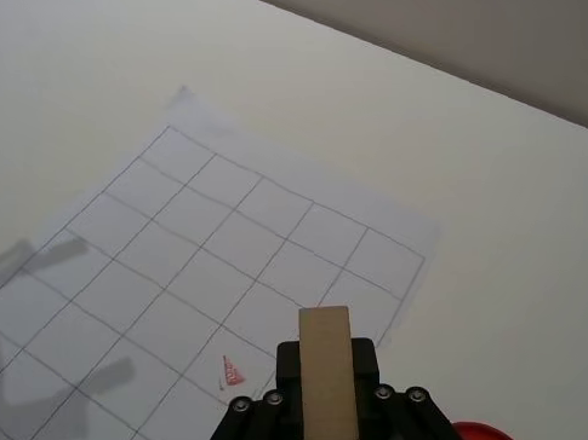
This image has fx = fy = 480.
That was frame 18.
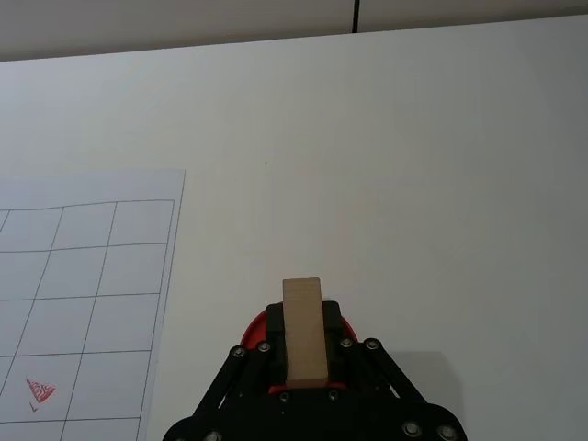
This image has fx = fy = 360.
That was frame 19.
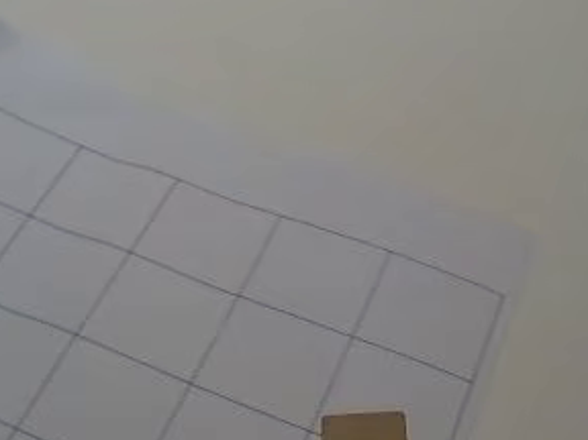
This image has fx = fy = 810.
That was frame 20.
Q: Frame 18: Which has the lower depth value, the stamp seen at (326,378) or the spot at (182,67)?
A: stamp seen at (326,378)
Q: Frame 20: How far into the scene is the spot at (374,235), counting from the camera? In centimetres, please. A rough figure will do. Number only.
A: 28
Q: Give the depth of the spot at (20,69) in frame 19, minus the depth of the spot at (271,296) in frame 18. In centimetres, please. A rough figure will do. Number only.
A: 6
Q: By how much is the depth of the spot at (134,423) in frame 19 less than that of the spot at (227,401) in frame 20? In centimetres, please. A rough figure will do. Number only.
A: 5
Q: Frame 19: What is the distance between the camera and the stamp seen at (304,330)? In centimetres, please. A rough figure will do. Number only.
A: 16
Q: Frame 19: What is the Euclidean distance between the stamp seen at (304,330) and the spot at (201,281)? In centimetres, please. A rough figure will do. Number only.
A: 10
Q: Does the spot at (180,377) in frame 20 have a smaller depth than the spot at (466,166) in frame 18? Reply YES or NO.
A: YES
